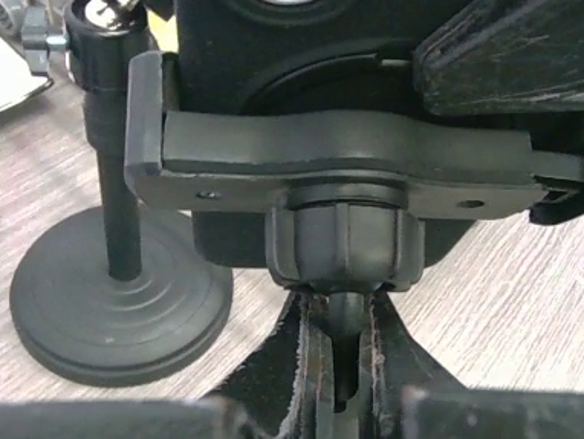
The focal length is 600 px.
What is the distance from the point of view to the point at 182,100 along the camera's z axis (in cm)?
10.9

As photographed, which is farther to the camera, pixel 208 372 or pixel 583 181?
pixel 208 372

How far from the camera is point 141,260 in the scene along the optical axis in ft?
1.04

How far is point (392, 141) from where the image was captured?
0.10 metres

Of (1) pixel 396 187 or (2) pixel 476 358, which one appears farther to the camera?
(2) pixel 476 358

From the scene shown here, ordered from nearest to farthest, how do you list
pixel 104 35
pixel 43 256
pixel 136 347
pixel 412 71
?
pixel 412 71
pixel 104 35
pixel 136 347
pixel 43 256

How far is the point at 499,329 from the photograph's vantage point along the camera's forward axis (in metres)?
0.35

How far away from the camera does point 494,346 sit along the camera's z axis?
341 mm

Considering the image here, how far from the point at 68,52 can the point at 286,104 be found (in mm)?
133

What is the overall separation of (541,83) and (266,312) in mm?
264

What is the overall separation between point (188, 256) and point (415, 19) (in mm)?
264

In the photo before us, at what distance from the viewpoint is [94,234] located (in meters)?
0.34

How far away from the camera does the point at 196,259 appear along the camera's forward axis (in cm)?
33.7

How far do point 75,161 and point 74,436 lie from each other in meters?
0.39

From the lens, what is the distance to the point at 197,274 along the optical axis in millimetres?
331

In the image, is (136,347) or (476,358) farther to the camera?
(476,358)

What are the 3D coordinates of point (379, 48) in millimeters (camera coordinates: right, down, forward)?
(14, -27, 94)

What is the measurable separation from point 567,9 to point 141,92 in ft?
0.22

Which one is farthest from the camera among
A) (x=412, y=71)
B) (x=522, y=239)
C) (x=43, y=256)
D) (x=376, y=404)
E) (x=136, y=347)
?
(x=522, y=239)

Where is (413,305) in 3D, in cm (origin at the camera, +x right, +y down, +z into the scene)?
(7.3, 5.1, 35.4)

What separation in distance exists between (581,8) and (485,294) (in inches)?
12.19

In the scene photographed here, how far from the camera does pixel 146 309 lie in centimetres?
31.1

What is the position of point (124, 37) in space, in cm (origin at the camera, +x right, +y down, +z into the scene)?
(-5.4, -5.9, 20.2)
